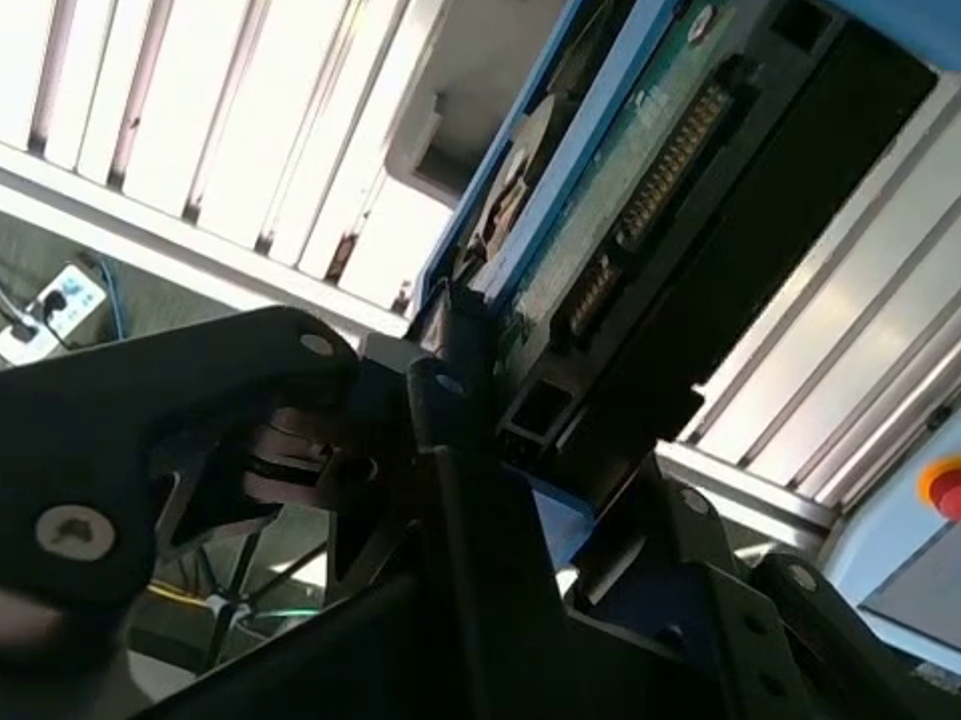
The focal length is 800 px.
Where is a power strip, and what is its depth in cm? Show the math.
Location: (81, 293)
Endpoints: (32, 303), (67, 338)
Size in the image = sqrt((67 - 32)^2 + (338 - 303)^2) = 49 px
True size: about 7.9 cm
Distance from the camera = focal length * true size / size in the image = 800 * 7.9 / 49 = 129.0 cm
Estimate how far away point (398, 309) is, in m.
0.45
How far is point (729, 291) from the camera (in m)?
0.10
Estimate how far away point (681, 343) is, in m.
0.11
